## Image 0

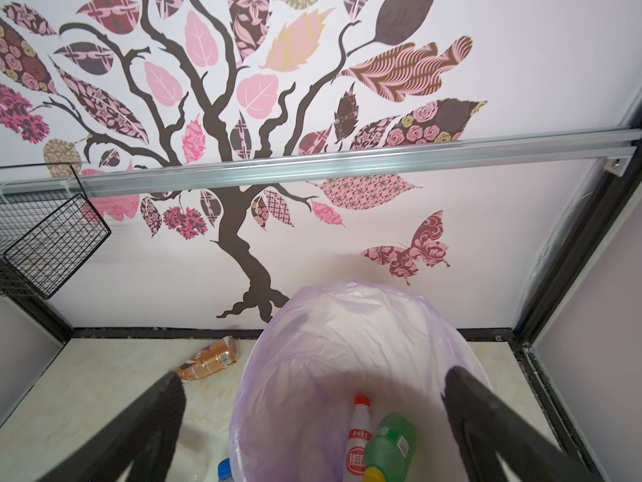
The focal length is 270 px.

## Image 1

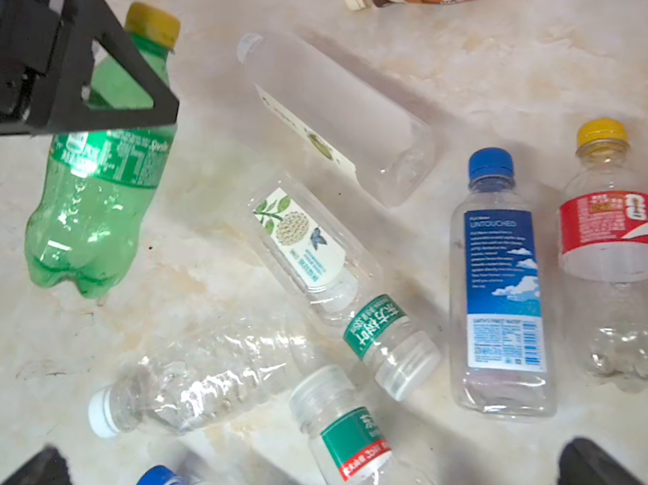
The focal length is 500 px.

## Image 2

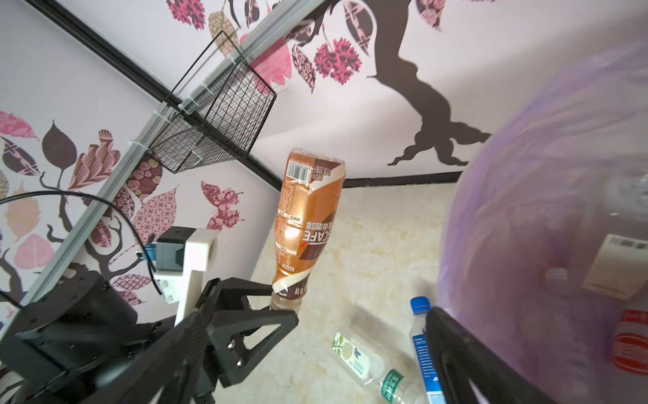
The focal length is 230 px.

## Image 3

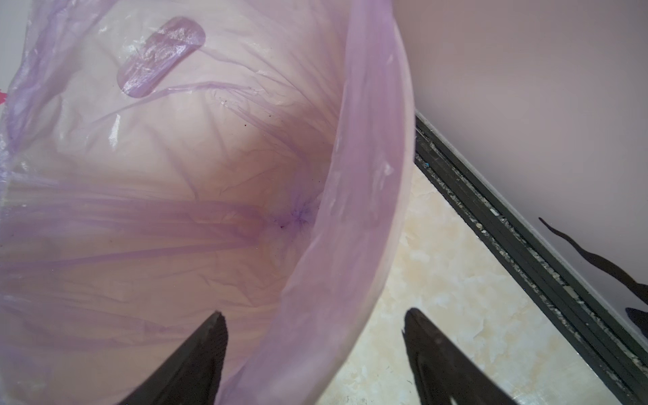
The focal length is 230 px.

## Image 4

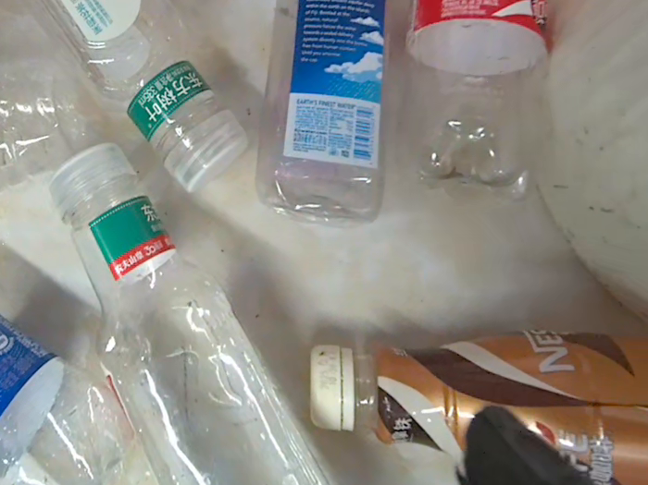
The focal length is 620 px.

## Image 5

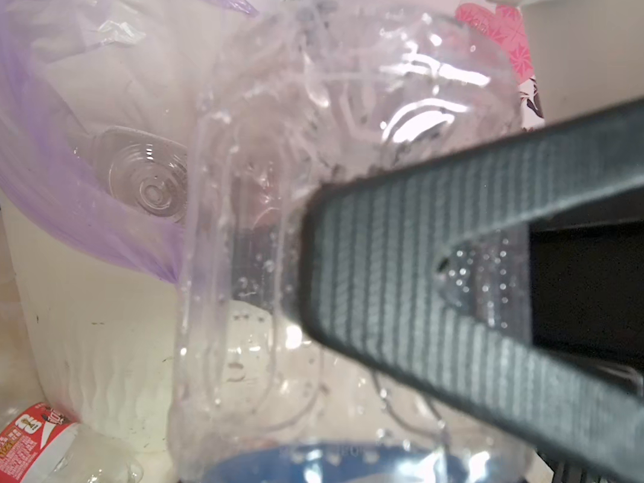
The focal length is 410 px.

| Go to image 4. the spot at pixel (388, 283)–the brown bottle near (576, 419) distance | 89 mm |
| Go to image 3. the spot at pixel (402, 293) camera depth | 325 mm |
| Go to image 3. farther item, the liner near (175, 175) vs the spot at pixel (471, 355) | the spot at pixel (471, 355) |
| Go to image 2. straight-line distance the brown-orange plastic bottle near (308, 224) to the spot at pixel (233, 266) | 677 mm |
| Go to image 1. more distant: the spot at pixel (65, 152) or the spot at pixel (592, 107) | the spot at pixel (592, 107) |
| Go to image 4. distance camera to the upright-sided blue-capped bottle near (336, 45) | 286 mm |
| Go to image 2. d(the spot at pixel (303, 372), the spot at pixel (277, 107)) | 563 mm |
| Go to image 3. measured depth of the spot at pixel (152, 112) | 191 mm |
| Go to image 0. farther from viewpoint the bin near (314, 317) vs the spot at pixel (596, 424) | the spot at pixel (596, 424) |
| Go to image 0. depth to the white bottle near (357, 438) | 466 mm |
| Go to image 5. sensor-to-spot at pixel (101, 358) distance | 258 mm |
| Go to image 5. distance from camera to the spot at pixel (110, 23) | 312 mm |
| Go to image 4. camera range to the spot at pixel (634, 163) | 270 mm |
